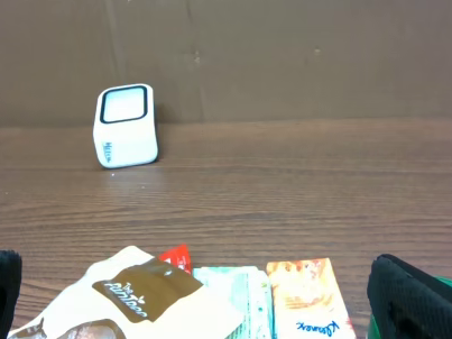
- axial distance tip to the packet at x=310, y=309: 11 cm
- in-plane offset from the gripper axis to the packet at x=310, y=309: 8 cm right, 15 cm down
